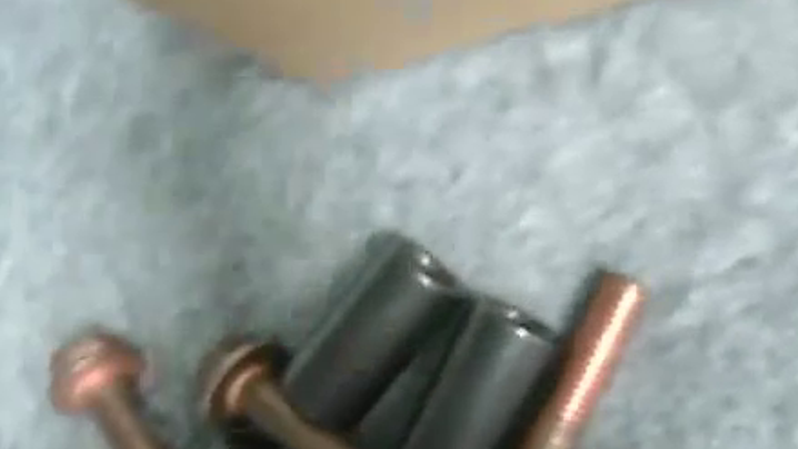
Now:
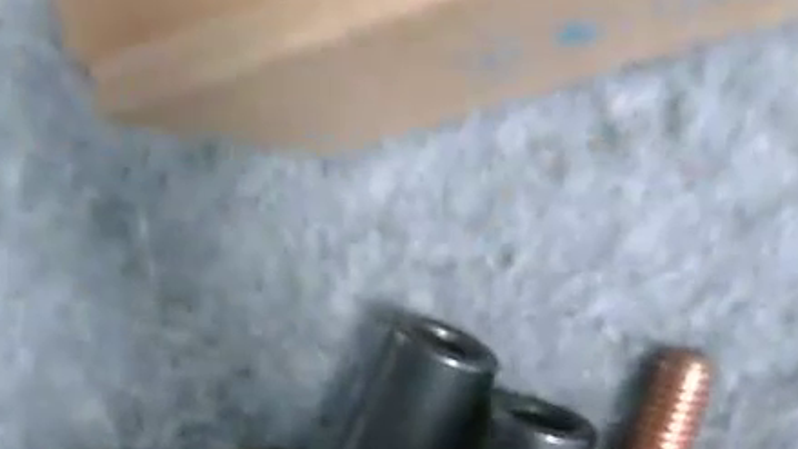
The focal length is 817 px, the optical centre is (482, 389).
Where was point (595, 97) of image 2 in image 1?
[536, 45]
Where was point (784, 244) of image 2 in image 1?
[677, 173]
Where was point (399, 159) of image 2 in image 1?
[377, 89]
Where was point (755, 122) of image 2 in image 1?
[659, 71]
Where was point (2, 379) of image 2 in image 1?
[40, 265]
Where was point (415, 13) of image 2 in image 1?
out of view
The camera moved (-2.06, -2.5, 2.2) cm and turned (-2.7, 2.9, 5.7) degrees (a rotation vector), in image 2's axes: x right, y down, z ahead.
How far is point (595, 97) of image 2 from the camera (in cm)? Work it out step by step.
Match in image 1: (536, 45)
Lens distortion: small
Corrected for the turn = (536, 45) rotated by (2.7, -2.9, -5.7) degrees = (458, -3)
Parallax in x = 458 - 595 = -137 px
Pixels from centre = 458 - 482 = -24 px
Depth = (focal length × move right - pixels from centre × move ahead) / parallax = (817 × (-2.06) - (-24) × 2.2) / (-137) = (-1683.02 - (-52.8)) / (-137) = -1630.22 / (-137) = 11.9 cm
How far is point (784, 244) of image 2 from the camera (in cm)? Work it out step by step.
Match in image 1: (677, 173)
Lens distortion: small
Corrected for the turn = (677, 173) rotated by (2.7, -2.9, -5.7) degrees = (612, 117)
Parallax in x = 612 - 784 = -172 px
Pixels from centre = 612 - 482 = 130 px
Depth = (focal length × move right - pixels from centre × move ahead) / parallax = (817 × (-2.06) - 130 × 2.2) / (-172) = (-1683.02 - 286) / (-172) = -1969.02 / (-172) = 11.4 cm
